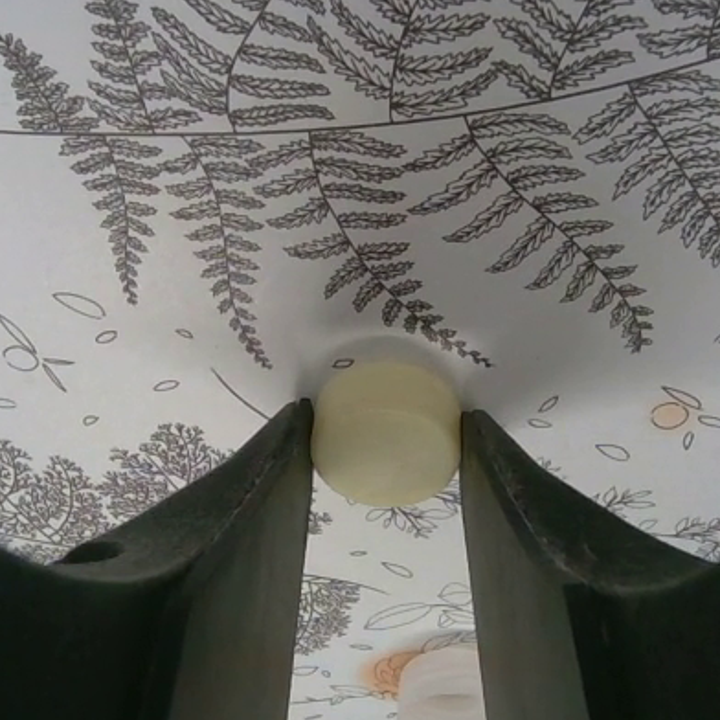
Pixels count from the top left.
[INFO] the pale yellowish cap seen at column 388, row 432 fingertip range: 1 cm
